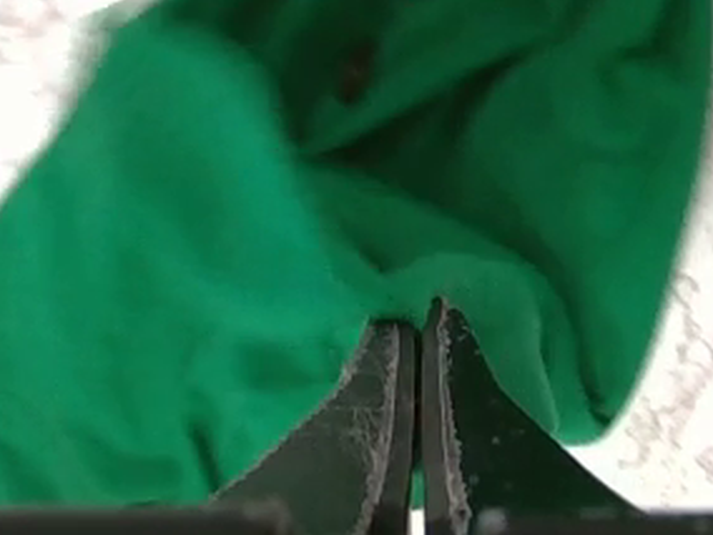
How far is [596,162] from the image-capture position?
26.3 centimetres

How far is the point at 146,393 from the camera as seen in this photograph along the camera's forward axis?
15.24 inches

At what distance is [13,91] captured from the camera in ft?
1.280

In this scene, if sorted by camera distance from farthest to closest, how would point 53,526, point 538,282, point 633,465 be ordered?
point 633,465, point 538,282, point 53,526

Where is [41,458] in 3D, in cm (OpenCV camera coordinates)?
(-13.6, 8.2, 44.6)

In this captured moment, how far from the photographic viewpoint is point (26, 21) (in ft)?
1.226

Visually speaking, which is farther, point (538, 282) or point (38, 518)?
point (538, 282)

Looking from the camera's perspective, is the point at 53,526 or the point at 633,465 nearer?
the point at 53,526

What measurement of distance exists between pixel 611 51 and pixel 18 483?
0.340 metres

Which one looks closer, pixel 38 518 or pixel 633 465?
pixel 38 518

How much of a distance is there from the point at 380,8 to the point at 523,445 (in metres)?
0.207

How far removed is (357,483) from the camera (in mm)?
84

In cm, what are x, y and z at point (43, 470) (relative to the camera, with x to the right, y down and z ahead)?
(-13.6, 8.8, 44.9)

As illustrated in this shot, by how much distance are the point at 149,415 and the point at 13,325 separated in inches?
2.86

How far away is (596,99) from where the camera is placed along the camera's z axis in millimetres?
256

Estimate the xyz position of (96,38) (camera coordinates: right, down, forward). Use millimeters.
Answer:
(-94, -83, 359)

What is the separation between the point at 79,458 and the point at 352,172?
0.674 feet

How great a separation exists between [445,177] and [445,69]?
0.033 m

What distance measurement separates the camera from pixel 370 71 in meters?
0.281

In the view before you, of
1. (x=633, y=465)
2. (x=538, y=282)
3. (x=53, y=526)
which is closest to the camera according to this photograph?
(x=53, y=526)

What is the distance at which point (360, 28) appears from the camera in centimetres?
28.1

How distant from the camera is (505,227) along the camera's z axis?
27.9 cm

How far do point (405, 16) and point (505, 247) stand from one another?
2.82 inches
